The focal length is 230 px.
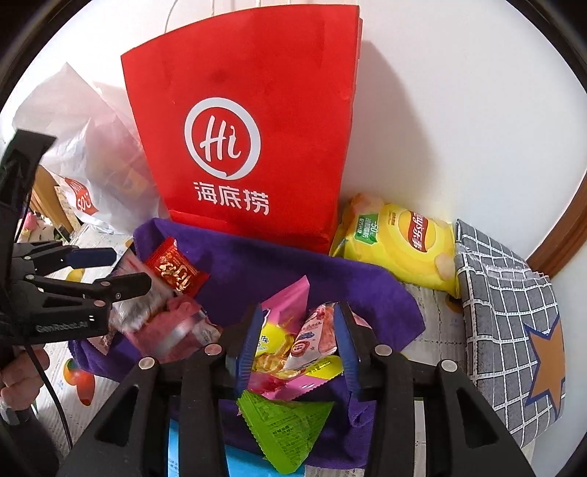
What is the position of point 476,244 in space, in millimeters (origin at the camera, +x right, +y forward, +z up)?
(271, 266, 8)

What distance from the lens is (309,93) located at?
0.129m

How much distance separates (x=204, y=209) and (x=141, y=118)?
5.34 inches

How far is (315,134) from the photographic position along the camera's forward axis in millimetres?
153

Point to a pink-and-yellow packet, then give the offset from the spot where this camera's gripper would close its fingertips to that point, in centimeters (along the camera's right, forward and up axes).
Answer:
(279,330), offset (-1.5, 2.4, -2.1)

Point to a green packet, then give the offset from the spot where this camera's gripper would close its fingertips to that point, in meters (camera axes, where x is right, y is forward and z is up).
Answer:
(286, 426), offset (-0.009, -0.010, -0.083)

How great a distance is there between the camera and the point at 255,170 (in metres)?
0.191

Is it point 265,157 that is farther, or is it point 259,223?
point 259,223

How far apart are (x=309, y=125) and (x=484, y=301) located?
261 millimetres

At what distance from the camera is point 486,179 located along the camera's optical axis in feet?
0.748

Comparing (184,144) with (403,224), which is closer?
(184,144)

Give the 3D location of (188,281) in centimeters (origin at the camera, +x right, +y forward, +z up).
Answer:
(-12.6, 23.6, -3.6)

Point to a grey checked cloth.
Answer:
(506, 312)

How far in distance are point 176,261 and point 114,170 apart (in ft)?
0.537

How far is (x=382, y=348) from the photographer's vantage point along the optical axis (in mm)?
76

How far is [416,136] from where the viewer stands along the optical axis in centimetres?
22.4

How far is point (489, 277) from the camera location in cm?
24.3

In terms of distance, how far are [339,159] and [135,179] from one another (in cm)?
27.5

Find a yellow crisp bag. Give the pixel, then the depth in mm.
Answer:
(396, 242), 254 mm

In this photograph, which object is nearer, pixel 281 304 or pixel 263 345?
pixel 263 345

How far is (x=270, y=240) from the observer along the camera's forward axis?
25.5cm
